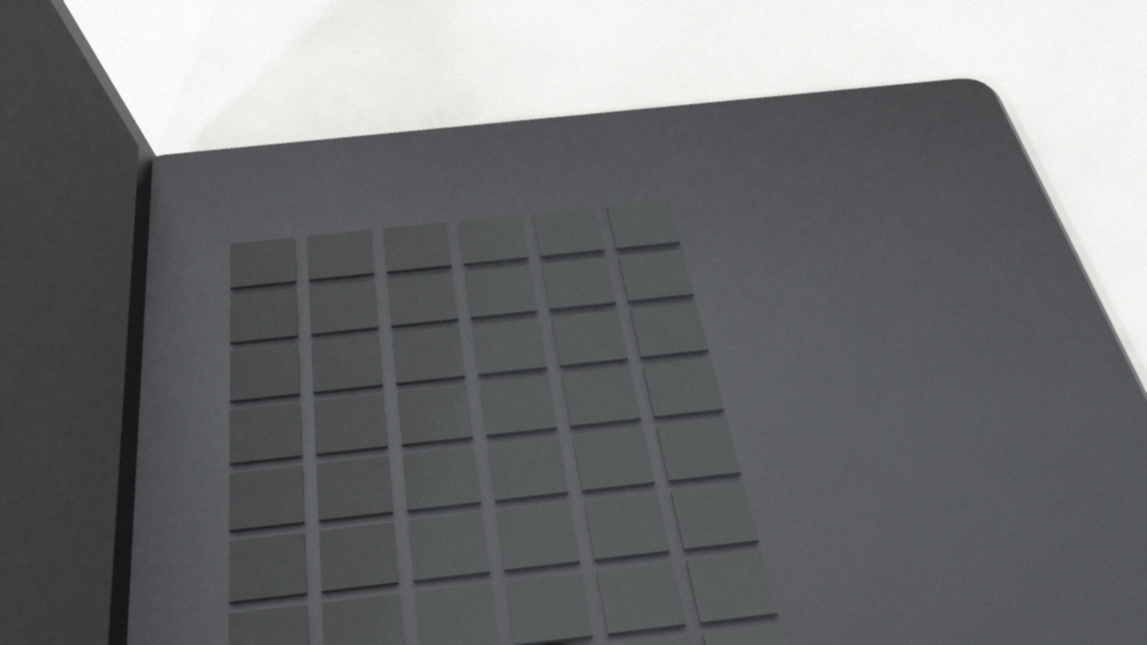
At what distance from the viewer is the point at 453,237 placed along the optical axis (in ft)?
1.472

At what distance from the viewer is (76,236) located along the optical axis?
0.400m

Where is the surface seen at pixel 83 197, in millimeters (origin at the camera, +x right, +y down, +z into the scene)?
(-113, -29, 412)

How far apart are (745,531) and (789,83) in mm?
175

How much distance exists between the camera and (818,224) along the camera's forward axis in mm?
450

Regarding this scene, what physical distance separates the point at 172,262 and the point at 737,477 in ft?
0.502

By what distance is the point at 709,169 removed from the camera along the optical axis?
466 mm

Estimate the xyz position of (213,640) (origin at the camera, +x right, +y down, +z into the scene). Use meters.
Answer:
(-0.073, 0.065, 0.363)

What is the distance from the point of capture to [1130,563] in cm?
37.3

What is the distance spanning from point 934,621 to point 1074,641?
28mm

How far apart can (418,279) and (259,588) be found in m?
0.097

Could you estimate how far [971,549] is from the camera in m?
0.376

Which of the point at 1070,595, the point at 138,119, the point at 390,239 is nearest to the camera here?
the point at 1070,595

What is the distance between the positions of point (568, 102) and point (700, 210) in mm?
71

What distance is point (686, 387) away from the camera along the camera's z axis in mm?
409

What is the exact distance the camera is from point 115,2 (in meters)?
0.546

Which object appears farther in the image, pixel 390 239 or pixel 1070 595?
pixel 390 239

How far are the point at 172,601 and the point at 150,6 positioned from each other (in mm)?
236

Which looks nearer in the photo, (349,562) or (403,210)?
(349,562)

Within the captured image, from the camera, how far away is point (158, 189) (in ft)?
1.522

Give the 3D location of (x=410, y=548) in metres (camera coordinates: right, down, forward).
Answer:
(-0.034, 0.048, 0.377)

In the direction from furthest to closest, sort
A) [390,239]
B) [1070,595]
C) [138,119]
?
[138,119] > [390,239] > [1070,595]

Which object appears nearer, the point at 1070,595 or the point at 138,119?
the point at 1070,595
